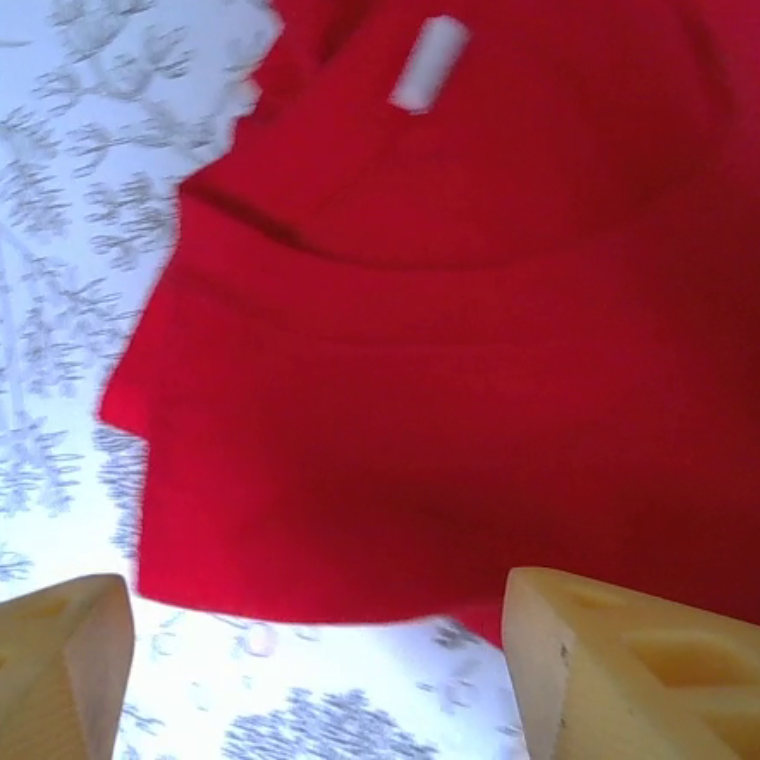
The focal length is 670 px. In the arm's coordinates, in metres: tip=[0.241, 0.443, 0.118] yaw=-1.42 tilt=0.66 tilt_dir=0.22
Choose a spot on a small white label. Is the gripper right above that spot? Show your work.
Small white label: at (427, 64)
Going straight down, the gripper lands at: (333, 554)
Gap right in the picture ≈ 0.031 m
Gap up in the picture ≈ 0.137 m
Picture right, in the arm's axes = (cos(yaw), sin(yaw)) = (cos(-1.42), sin(-1.42)) = (0.150, -0.989)
Picture up, in the arm's axes = (-sin(yaw), cos(yaw)) = (0.989, 0.150)
Move = gap right × picture right + gap up × picture up = 0.031 × (0.150, -0.989) + 0.137 × (0.989, 0.150) = (0.140, -0.010) m
New position = tip + move = (0.241, 0.443) + (0.140, -0.010) = (0.381, 0.433) m
Length of the move = √(0.140² + (-0.010)²) = 0.140 m
Lined up (within 0.02 m)? 0.140 ≥ 0.02, so no
